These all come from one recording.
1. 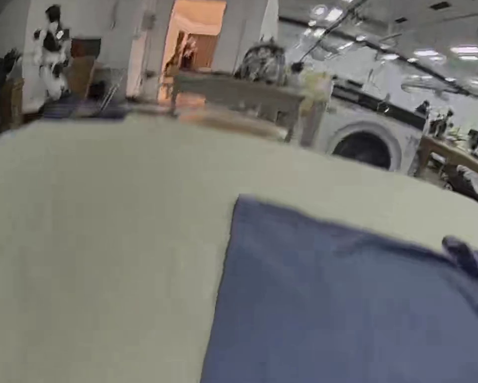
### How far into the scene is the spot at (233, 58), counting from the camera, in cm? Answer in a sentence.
The spot at (233, 58) appears at a camera distance of 586.7cm.

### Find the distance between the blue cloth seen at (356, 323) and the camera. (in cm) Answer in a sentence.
The depth of the blue cloth seen at (356, 323) is 26.3cm.

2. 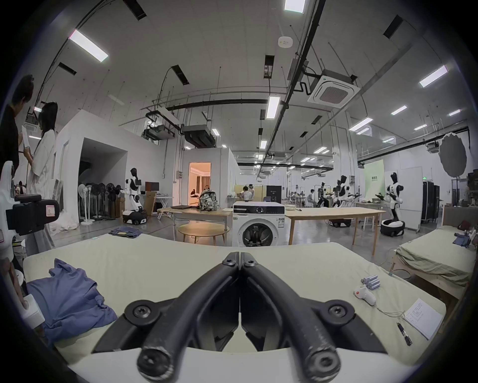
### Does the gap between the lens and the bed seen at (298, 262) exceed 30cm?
yes

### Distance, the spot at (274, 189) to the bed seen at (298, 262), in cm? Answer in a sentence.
A string stretched from the spot at (274, 189) to the bed seen at (298, 262) would measure 711.4cm.

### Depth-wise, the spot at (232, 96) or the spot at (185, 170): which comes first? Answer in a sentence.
Looking at the spot at (232, 96) and the spot at (185, 170), the camera sits closer to the spot at (232, 96).

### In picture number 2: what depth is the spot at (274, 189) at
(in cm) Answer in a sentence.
The depth of the spot at (274, 189) is 766.4cm.

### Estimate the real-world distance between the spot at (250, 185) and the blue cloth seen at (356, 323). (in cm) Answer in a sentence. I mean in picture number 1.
Taking depth into account, the spot at (250, 185) and the blue cloth seen at (356, 323) are 34.1cm apart.

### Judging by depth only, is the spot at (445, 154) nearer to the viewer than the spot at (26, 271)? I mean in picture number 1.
no

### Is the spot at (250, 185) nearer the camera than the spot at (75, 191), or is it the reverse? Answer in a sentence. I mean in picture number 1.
Of the two, the spot at (250, 185) and the spot at (75, 191), the one nearest the camera is the spot at (75, 191).

